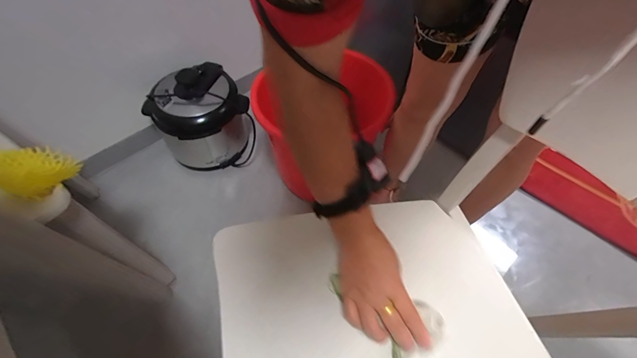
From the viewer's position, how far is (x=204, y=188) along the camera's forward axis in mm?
1033

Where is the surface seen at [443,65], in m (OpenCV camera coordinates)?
(0.226, -0.205, 0.564)

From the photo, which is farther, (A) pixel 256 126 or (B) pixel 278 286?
(A) pixel 256 126

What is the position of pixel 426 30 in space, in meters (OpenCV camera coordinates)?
(0.187, -0.258, 0.542)

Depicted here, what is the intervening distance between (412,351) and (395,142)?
1.400ft

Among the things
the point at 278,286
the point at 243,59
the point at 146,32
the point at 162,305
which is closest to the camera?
the point at 278,286

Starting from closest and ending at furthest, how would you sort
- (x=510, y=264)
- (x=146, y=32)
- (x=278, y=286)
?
(x=278, y=286), (x=146, y=32), (x=510, y=264)

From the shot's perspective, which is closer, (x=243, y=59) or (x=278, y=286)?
(x=278, y=286)

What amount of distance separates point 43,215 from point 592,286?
1218 mm

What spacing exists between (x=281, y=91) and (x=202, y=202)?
2.725 feet

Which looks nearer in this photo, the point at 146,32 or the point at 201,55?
the point at 146,32

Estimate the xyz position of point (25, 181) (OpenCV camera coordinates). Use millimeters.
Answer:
(-445, 4, 473)

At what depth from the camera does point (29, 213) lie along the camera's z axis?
1.517 ft

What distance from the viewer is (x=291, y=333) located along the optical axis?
0.403 metres

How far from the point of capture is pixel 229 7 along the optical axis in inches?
33.46

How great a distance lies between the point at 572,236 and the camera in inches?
35.80

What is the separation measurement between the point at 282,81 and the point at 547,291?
0.963 metres

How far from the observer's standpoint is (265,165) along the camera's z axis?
1.040m

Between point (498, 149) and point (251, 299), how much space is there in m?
0.371

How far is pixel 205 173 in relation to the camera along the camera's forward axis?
1.042m

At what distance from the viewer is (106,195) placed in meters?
0.958

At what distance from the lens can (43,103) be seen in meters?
0.829

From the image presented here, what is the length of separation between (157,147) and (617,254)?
1421 millimetres
